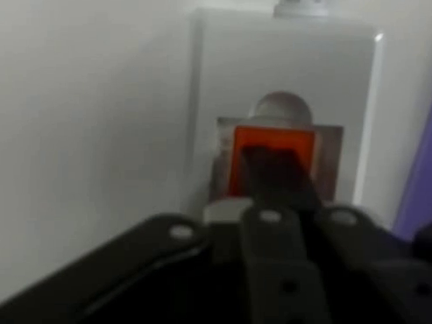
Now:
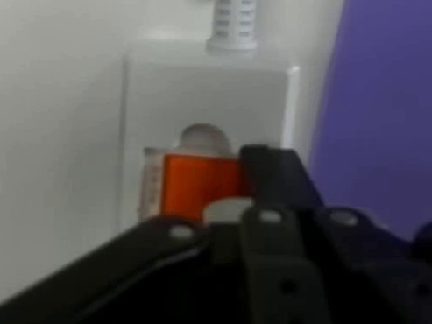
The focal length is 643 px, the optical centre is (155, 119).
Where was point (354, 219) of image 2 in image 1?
on the gripper
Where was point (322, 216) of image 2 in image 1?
on the gripper
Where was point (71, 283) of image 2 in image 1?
on the gripper
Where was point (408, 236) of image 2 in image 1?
on the gripper
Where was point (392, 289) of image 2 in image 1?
on the gripper
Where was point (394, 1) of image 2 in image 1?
out of view
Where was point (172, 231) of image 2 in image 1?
on the gripper
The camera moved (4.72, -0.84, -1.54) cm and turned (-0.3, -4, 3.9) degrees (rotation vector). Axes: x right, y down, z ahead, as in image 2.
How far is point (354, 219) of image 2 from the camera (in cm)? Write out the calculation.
Match in image 1: it moves with the camera, so can't triangulate
Estimated depth ≈ 12.8 cm
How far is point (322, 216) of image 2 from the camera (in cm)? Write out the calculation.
Match in image 1: it moves with the camera, so can't triangulate
Estimated depth ≈ 12.9 cm
